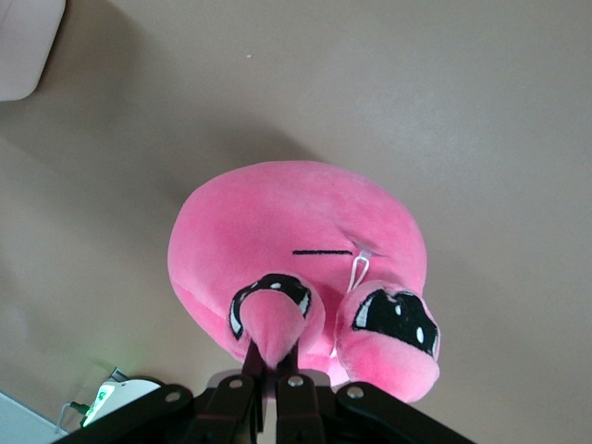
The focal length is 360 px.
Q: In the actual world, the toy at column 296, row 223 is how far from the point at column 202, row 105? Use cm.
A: 34.4
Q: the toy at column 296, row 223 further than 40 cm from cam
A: No.
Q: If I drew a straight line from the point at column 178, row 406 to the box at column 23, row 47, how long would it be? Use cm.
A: 51.8
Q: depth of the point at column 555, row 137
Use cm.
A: 45.8
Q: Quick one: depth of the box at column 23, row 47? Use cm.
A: 43.2
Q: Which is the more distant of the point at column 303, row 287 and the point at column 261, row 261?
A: point at column 261, row 261
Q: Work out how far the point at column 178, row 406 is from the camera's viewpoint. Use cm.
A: 10.5
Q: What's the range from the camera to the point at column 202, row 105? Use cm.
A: 49.6
